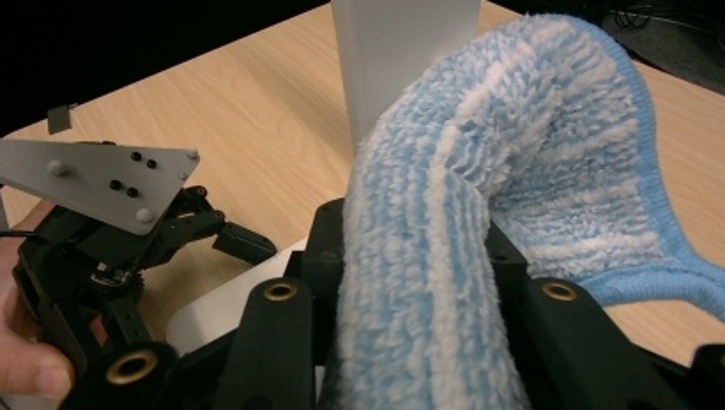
> Give me the depth of pixel (x=76, y=205). In m, please. Just the number.
0.148
> Pixel (x=250, y=154) — depth (m)? Just the number.
0.362
> Length of the straight line joining pixel (x=686, y=167) and pixel (x=699, y=45) (m)? Just the number.
1.763
> Camera-to-pixel (x=699, y=45) range (m)? Just the number.
1.560
